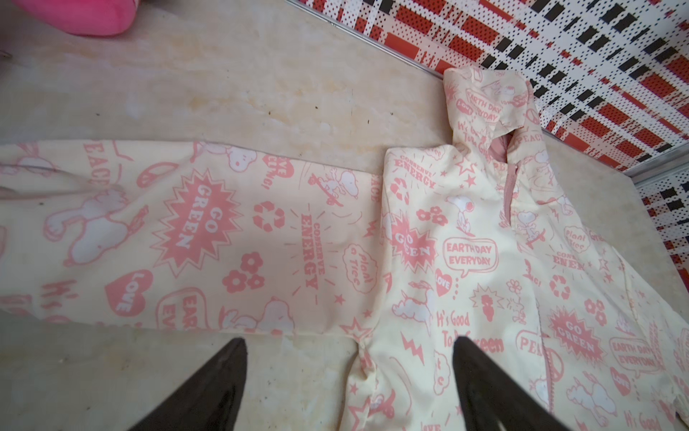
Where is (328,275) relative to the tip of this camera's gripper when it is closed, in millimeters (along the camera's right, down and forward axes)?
(-17, 1, 119)

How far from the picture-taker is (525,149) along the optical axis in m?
0.390

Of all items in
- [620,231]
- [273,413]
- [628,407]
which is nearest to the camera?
[273,413]

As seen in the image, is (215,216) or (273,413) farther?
(215,216)

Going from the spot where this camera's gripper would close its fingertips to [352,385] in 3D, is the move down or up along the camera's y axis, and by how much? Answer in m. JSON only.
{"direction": "down", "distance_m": 0.078}

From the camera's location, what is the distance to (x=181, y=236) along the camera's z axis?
0.182 m

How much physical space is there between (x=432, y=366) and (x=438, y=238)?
0.371ft

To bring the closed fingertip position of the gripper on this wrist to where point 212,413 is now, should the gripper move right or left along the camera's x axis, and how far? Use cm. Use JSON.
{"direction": "left", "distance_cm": 4.2}

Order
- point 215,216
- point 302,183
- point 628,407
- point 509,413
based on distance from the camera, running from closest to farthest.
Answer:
point 509,413, point 215,216, point 302,183, point 628,407

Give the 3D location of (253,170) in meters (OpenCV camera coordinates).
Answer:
(-0.090, -0.038, 0.233)

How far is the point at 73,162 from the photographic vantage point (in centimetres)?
17.9

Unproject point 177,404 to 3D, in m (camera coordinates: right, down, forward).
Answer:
(-0.045, 0.047, 0.063)

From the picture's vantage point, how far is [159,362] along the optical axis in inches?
6.39

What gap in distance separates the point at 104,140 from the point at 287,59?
0.222 m

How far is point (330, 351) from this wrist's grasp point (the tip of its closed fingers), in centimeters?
12.2

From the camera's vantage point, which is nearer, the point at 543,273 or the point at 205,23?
the point at 205,23

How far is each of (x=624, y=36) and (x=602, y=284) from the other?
0.396 meters

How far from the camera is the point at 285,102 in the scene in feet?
0.955

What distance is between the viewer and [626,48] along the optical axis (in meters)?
0.424

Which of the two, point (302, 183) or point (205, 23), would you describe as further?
point (205, 23)

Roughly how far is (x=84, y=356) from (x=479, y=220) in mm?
368

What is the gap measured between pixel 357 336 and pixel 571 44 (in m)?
0.594

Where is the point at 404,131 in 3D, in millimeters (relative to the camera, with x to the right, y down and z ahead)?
(82, -109, 347)

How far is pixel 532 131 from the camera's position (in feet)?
1.306

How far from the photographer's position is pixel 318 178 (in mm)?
259

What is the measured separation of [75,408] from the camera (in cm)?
14.2

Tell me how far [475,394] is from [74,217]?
23.5 centimetres
